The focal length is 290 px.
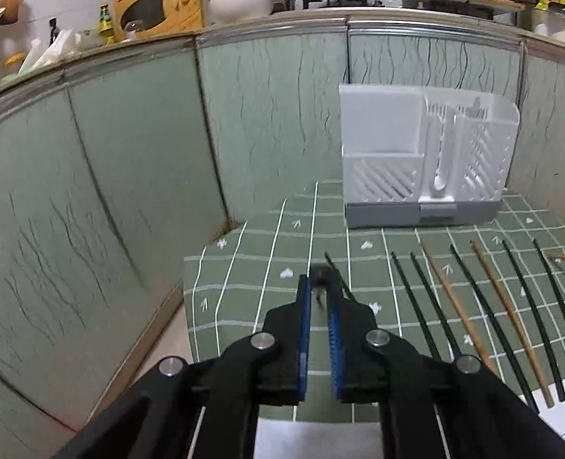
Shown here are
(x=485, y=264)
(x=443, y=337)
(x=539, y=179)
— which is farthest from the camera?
(x=539, y=179)

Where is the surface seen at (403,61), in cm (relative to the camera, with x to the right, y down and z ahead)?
(27.9, -40.1, 57.0)

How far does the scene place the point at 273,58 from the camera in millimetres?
680

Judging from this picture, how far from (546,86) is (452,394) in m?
0.80

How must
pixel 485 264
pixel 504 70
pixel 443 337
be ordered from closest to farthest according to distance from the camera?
pixel 443 337
pixel 485 264
pixel 504 70

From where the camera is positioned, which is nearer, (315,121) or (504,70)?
(504,70)

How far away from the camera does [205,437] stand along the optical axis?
4.9cm

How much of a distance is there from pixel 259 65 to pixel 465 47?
53.6cm

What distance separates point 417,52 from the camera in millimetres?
542

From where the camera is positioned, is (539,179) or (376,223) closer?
(376,223)

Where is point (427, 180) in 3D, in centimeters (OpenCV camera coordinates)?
(18.8, -6.2, 34.4)

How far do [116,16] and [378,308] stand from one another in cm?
141.8

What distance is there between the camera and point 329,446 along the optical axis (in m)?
0.18

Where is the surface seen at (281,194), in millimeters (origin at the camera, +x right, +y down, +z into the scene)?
(-3, -113, 941)

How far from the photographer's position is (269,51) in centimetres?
67.1

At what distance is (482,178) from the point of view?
1.047 feet

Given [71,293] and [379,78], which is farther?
[379,78]

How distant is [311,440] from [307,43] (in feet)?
2.53

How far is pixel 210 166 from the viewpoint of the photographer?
94.7cm

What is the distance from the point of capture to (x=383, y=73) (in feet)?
1.99

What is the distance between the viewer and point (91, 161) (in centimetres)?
51.3

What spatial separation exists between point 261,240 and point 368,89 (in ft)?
0.79

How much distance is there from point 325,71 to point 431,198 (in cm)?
47.7
